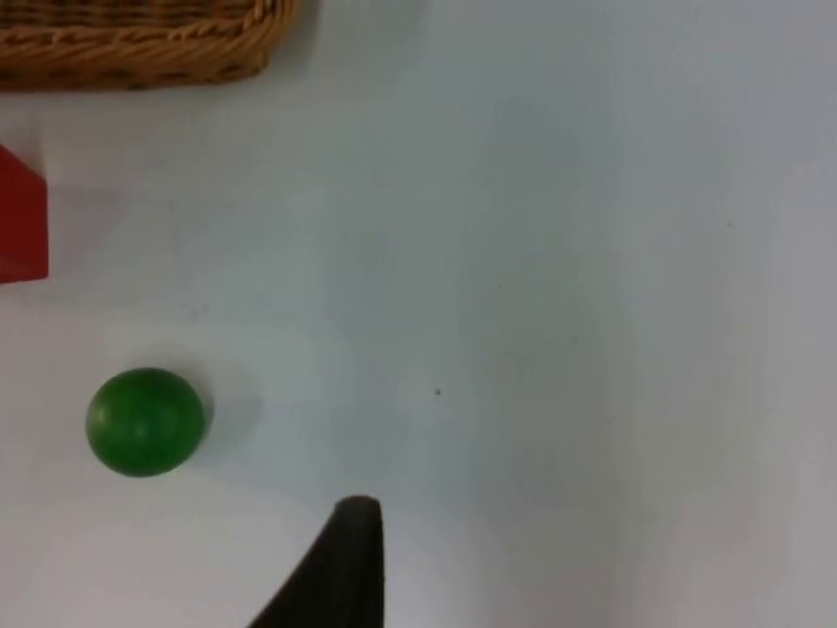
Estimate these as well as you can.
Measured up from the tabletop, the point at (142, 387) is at 3.4 centimeters.
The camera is 34.8 centimeters above the tabletop.
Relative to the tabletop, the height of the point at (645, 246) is 0.0 centimeters.
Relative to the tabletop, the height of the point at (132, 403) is 3.7 centimeters.
